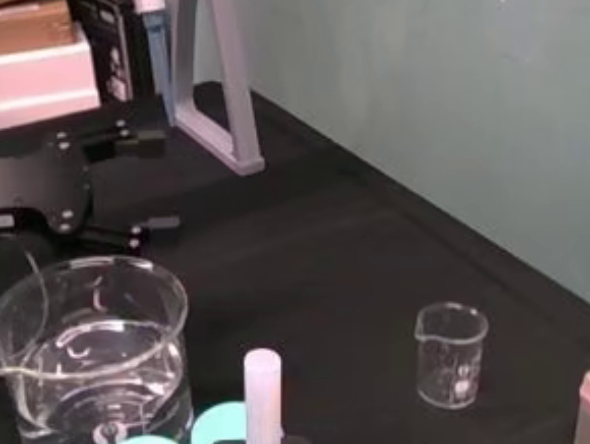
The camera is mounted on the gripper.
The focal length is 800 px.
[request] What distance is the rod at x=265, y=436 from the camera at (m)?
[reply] about 0.159 meters
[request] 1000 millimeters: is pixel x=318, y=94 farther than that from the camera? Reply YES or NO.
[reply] YES
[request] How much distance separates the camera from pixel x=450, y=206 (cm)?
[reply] about 115.1 centimeters
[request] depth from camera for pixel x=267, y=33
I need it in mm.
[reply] about 1467 millimeters
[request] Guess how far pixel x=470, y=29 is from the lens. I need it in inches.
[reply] about 39.5 inches
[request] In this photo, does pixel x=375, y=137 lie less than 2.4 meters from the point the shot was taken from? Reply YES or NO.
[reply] YES
